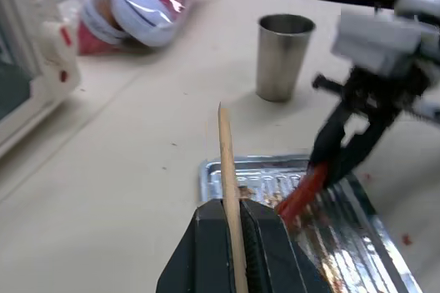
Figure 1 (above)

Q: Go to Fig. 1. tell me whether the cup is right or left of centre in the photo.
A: right
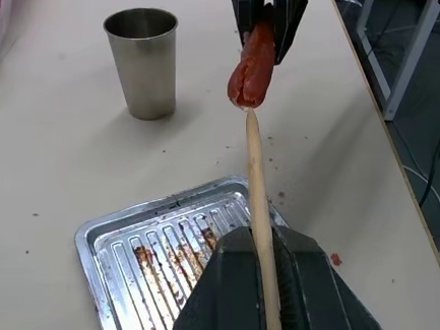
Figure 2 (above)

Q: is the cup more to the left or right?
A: left
